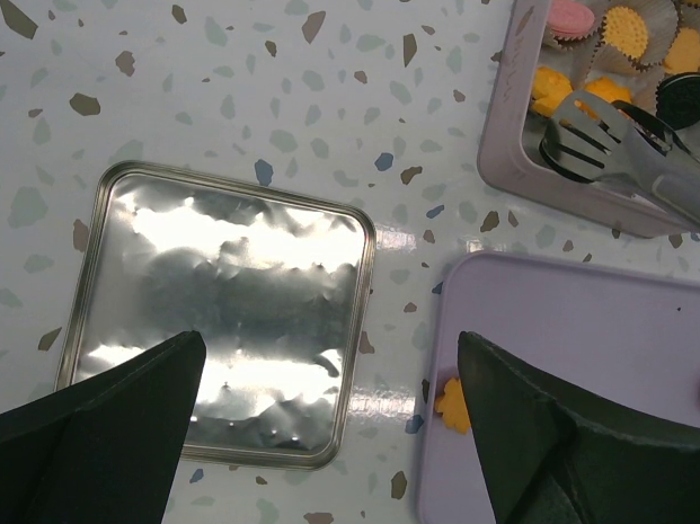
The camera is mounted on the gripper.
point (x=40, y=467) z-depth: 6.9 cm.
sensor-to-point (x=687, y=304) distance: 37.3 cm.
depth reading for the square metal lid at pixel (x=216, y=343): 29.8 cm.
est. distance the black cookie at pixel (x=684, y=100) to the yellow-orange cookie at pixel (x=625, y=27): 7.6 cm.
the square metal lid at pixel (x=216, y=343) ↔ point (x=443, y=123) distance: 23.3 cm.
